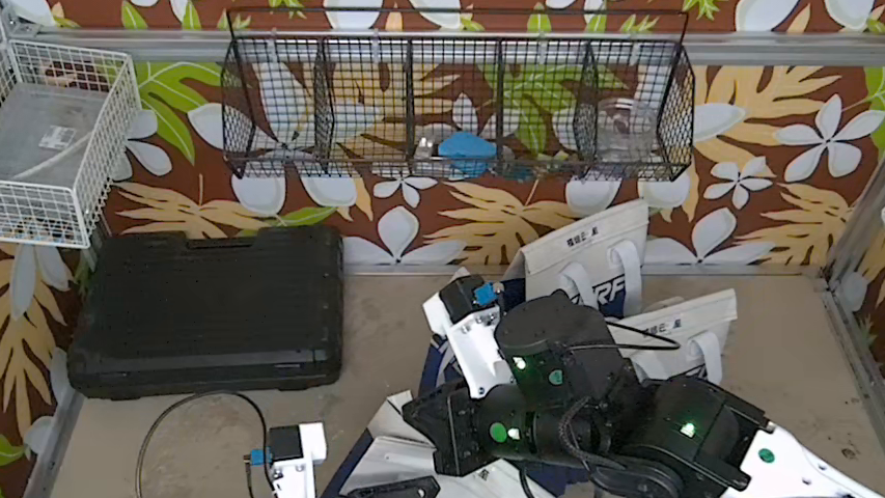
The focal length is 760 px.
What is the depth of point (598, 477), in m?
0.48
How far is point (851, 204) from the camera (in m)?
1.17
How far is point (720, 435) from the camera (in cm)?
47.7
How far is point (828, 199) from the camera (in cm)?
117.2
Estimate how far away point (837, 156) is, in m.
1.10
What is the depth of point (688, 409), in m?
0.48
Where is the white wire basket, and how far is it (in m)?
(34, 160), 0.848 m
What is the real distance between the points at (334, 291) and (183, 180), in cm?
27.9
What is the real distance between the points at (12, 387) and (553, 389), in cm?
80.8
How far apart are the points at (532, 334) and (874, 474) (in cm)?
76.7
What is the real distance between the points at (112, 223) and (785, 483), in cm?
107.6
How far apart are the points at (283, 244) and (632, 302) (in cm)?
53.1
